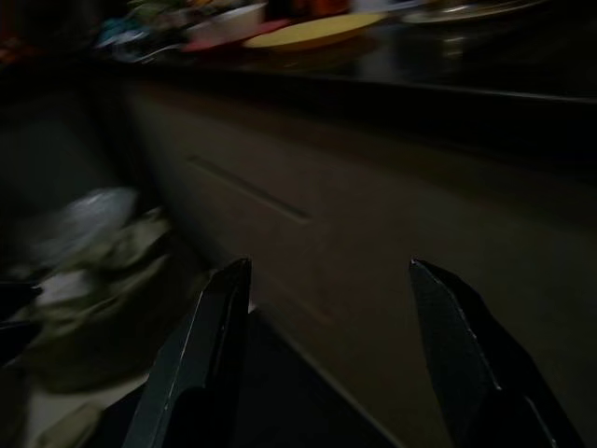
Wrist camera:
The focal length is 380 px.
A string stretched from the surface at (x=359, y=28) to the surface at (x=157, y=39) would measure 73.8 cm.
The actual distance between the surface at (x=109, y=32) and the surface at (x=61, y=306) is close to 85.6 cm.
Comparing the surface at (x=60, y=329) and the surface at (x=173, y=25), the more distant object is the surface at (x=173, y=25).
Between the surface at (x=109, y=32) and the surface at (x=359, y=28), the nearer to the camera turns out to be the surface at (x=359, y=28).
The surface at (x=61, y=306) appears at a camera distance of 95.5 cm.
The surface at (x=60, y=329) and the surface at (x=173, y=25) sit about 93.0 cm from each other.
